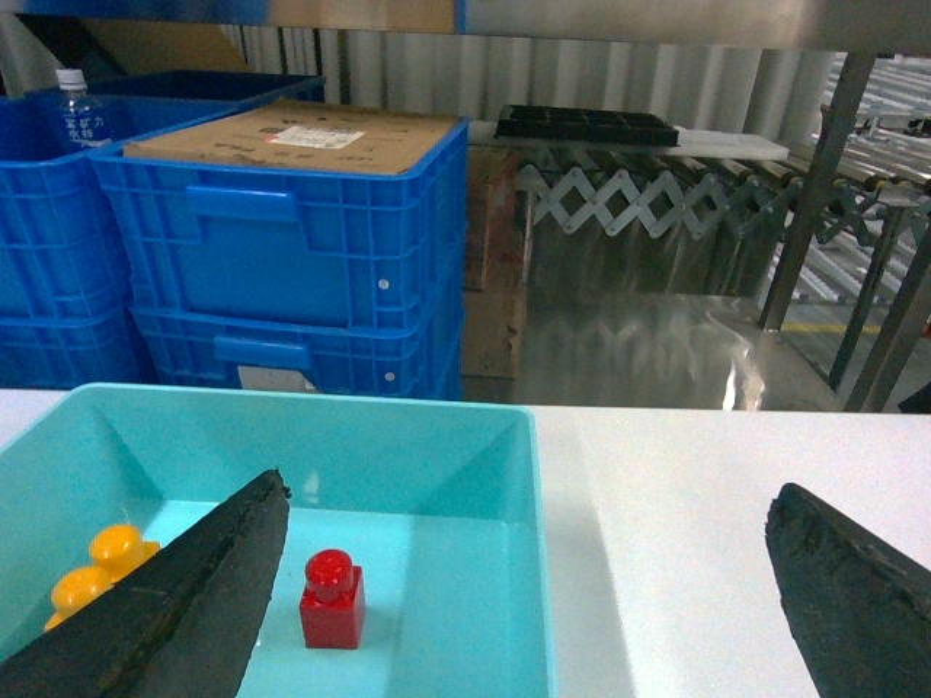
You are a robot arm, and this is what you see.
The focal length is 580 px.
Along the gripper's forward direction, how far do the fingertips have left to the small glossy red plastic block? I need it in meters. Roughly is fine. 0.14m
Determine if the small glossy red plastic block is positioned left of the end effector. yep
